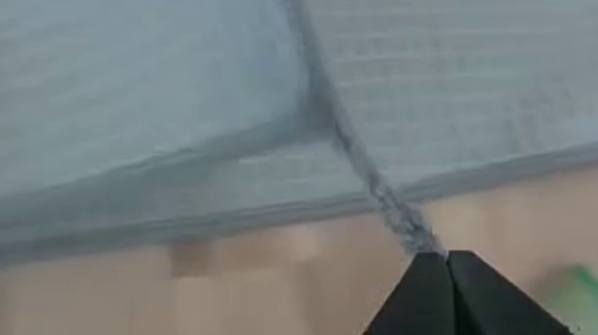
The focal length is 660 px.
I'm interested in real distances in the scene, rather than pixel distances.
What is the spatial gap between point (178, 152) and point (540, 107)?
12.1cm

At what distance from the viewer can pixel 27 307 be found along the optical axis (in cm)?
18.7

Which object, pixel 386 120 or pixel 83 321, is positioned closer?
pixel 83 321

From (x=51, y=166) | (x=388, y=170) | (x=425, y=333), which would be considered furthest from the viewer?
(x=388, y=170)

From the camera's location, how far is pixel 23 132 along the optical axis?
0.187 m

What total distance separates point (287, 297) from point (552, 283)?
0.288 feet

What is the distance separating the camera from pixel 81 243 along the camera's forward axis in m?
0.192

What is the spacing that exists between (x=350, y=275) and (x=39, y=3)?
120 millimetres

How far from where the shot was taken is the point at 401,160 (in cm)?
20.7

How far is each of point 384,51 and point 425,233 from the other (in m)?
0.061

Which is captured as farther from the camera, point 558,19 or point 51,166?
point 558,19

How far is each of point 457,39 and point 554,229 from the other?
0.072 m

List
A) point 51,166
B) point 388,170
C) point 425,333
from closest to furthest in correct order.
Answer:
1. point 425,333
2. point 51,166
3. point 388,170

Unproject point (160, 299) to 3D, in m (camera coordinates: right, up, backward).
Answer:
(-0.039, -0.038, -0.192)

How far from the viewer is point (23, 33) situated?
7.58 inches

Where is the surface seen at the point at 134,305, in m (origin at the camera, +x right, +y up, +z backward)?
(-0.046, -0.039, -0.191)

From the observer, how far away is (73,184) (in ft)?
0.611

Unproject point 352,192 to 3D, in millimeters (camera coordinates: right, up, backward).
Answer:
(17, -8, -204)

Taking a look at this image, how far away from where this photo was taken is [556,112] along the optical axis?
0.218 m

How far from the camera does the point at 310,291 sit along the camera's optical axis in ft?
0.649

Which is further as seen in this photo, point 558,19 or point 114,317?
point 558,19

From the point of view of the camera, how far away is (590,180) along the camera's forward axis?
0.216m
